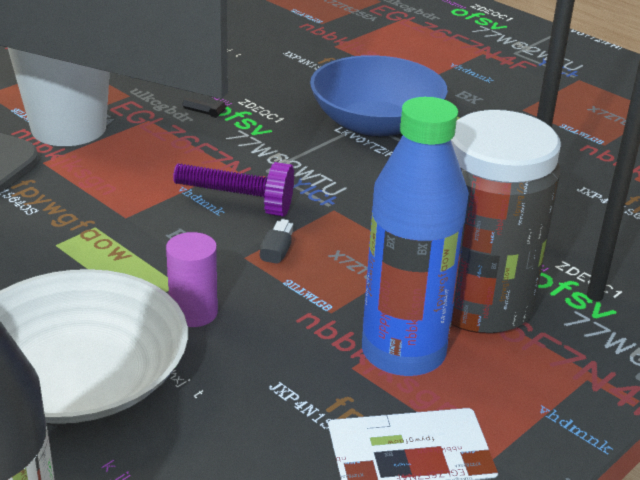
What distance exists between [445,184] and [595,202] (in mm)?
278

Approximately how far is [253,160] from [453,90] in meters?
0.221

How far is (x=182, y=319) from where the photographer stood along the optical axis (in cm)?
64.3

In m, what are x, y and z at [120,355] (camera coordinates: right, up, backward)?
(-0.121, -0.070, -0.653)

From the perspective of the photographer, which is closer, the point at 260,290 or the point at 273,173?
the point at 260,290

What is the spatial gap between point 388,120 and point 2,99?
13.19 inches

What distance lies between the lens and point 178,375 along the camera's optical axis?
0.646 m

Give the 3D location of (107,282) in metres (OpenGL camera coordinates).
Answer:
(-0.134, -0.027, -0.679)

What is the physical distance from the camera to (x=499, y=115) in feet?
2.169

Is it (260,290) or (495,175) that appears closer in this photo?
(495,175)

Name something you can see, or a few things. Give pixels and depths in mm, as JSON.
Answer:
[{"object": "jar", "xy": [503, 217], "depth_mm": 632}]

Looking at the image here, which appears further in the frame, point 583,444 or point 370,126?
point 370,126

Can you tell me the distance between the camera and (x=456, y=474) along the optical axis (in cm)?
58.8

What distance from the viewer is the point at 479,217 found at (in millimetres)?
636

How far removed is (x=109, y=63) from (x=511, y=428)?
326mm

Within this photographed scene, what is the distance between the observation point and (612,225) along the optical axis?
688 mm

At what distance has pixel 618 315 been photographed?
711 millimetres

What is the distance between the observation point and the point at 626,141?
0.655 metres
